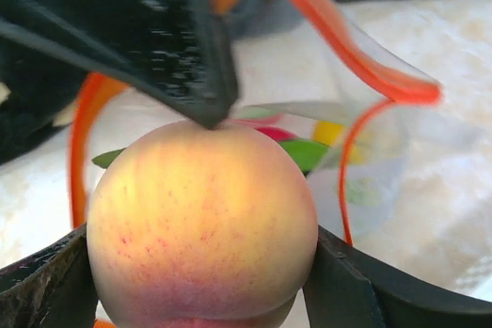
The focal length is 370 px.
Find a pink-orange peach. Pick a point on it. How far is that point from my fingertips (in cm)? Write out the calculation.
Where the fingertips would meet: pixel (206, 225), depth: about 14.9 cm
Pink-orange peach: pixel (203, 221), depth: about 9.6 cm
Ahead = object depth - fingertip depth = 9.6 - 14.9 = -5.3 cm
Right of the fingertips: about 0.1 cm
Down from the fingertips: about -0.8 cm
Straight-line distance = sqrt(ahead^2 + right^2 + down^2) = sqrt((-5.3)^2 + 0.1^2 + (-0.8)^2) = 5.4 cm
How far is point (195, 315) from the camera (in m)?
0.099
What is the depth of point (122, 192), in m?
0.102
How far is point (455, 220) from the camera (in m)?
0.339
